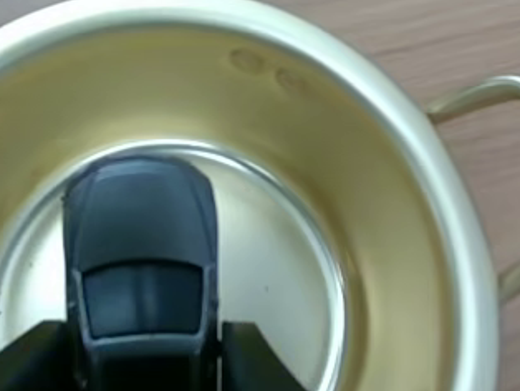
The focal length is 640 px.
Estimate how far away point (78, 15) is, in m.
0.17
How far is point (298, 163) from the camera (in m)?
0.22
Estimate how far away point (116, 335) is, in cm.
10.2
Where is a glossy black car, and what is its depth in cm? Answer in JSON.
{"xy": [141, 284], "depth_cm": 10.4}
